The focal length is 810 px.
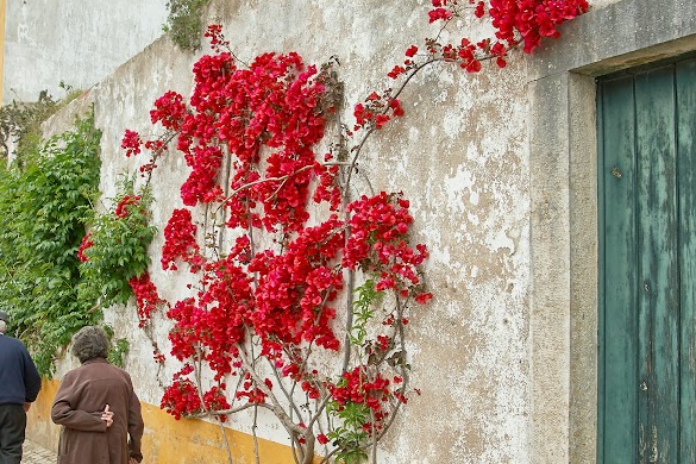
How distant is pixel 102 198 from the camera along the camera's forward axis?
8.12 meters

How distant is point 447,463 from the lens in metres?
3.78

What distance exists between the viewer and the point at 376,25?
4.53m

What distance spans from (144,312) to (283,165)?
2515mm

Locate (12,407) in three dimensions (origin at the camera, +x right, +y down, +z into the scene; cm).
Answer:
(-297, 155, 689)

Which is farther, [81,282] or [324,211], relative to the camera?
[81,282]

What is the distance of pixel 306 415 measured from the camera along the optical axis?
482 centimetres

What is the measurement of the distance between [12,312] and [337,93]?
22.9ft

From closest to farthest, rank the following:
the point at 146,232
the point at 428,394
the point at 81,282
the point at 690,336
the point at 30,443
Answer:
the point at 690,336 → the point at 428,394 → the point at 146,232 → the point at 81,282 → the point at 30,443

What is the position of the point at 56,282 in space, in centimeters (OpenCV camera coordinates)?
(-314, 54, 848)

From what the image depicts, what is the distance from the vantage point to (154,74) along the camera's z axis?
714 centimetres

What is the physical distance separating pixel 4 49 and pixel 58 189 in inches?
216

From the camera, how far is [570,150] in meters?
3.41

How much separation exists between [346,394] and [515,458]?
1084 mm

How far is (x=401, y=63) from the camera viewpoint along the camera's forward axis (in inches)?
171

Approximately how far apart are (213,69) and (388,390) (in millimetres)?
2905

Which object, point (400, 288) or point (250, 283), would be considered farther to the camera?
point (250, 283)

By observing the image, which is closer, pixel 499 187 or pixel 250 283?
pixel 499 187

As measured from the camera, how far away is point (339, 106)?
4.74 m

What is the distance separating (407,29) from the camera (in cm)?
432

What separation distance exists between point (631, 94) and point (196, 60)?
3893 millimetres

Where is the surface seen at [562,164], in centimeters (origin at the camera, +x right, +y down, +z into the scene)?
(86, -27, 342)

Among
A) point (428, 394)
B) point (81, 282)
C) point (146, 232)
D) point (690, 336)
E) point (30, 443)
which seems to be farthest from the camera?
point (30, 443)
